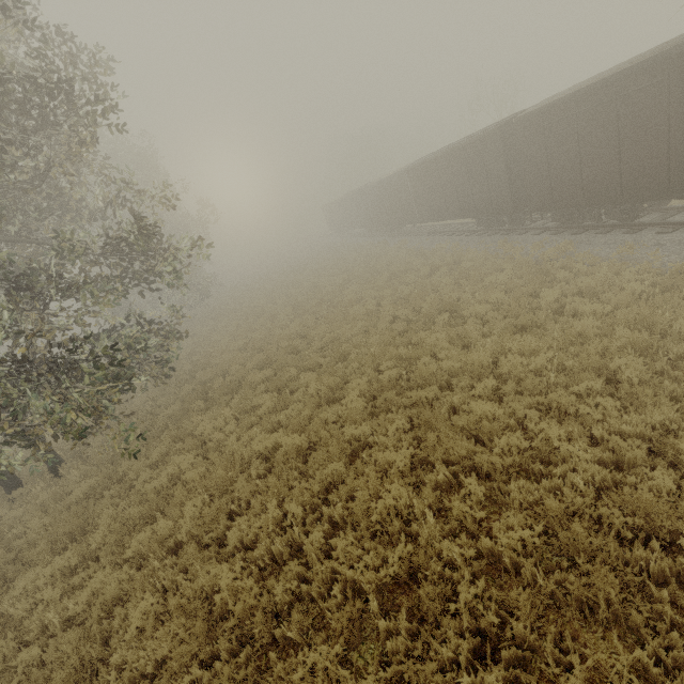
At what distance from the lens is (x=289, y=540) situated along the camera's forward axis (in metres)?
5.88

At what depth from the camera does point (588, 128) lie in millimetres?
11008

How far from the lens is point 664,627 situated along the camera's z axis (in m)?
3.32

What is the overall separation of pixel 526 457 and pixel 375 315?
947 centimetres

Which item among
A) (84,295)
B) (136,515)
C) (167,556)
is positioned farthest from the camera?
(84,295)

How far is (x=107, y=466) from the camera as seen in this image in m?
10.5

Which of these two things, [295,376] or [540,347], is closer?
[540,347]

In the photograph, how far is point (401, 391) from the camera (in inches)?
349

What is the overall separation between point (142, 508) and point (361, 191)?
102 ft

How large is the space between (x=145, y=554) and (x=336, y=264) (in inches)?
1004

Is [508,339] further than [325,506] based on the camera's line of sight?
Yes

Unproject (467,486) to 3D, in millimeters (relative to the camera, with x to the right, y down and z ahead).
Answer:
(1984, 2288, 5402)

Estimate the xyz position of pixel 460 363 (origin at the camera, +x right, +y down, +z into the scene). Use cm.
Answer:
(291, 54, 843)

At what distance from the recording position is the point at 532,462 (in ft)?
19.2

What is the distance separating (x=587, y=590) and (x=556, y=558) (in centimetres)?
61

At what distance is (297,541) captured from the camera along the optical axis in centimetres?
589

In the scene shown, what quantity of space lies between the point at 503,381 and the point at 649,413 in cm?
265

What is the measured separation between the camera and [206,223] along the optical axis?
32.9 m

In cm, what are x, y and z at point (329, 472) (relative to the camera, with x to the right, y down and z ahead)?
(-25, 265, 692)

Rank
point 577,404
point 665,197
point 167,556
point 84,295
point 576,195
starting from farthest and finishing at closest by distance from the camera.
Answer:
1. point 576,195
2. point 665,197
3. point 84,295
4. point 167,556
5. point 577,404

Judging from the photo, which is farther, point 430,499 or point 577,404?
point 577,404

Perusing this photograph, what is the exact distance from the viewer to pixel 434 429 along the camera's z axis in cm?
693

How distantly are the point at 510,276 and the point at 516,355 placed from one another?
6.38 metres
